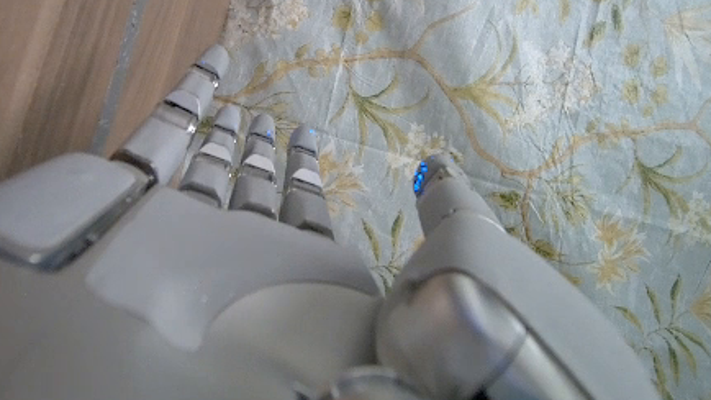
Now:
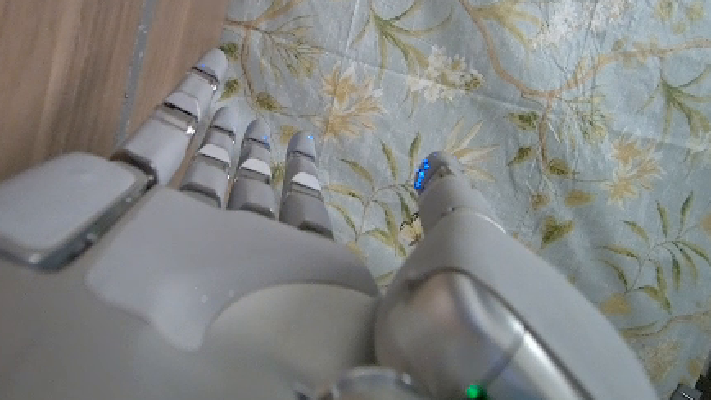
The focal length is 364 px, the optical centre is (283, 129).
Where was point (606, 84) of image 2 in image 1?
[584, 164]
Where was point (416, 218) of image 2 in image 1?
hidden
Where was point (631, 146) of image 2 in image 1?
[614, 227]
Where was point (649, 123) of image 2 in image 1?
[629, 204]
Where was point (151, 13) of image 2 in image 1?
[114, 104]
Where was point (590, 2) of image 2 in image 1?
[561, 85]
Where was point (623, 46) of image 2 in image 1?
[596, 127]
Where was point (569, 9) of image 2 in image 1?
[541, 90]
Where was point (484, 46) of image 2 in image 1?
[462, 125]
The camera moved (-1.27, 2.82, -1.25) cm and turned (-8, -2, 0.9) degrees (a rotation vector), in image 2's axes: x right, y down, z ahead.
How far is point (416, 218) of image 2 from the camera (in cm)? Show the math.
In image 1: hidden, so can't triangulate
Estimated depth ≈ 56.6 cm
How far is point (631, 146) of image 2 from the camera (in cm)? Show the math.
In image 1: (614, 227)
Lens distortion: small, but non-square pixels can throw off triangulation
Estimated depth ≈ 55.4 cm
